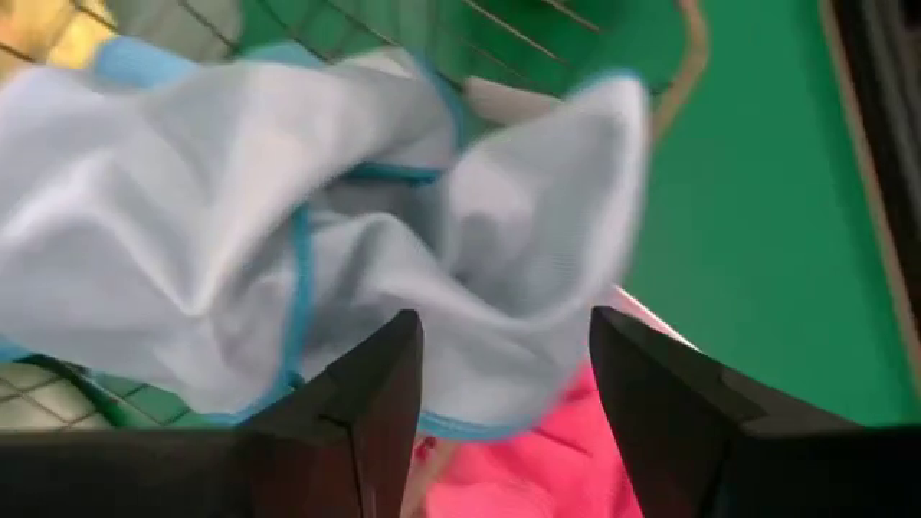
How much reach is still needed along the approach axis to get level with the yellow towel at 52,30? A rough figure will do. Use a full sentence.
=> For the fingertips to be even with the yellow towel at 52,30, the arm must advance 6 in.
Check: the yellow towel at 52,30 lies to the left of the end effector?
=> Yes
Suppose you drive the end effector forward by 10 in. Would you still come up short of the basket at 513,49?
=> No
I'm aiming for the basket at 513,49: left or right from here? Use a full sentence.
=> Relative to the gripper, the basket at 513,49 is on the right.
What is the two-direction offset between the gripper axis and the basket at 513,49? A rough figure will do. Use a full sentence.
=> In the end effector's frame, pointing the fingers straight at the basket at 513,49 calls for a shift of 1 in right and 3 in up.
